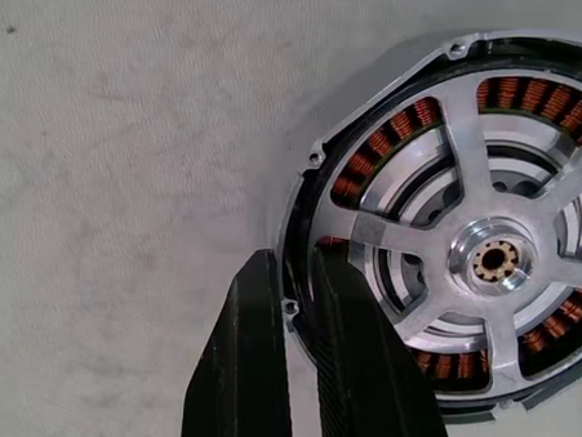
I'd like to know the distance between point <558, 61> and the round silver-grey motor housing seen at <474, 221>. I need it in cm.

About 3.5 cm apart.

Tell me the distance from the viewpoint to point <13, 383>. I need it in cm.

About 13.5 cm from the camera.

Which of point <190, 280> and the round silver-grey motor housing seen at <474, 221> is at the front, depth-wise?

The round silver-grey motor housing seen at <474, 221> is closest.

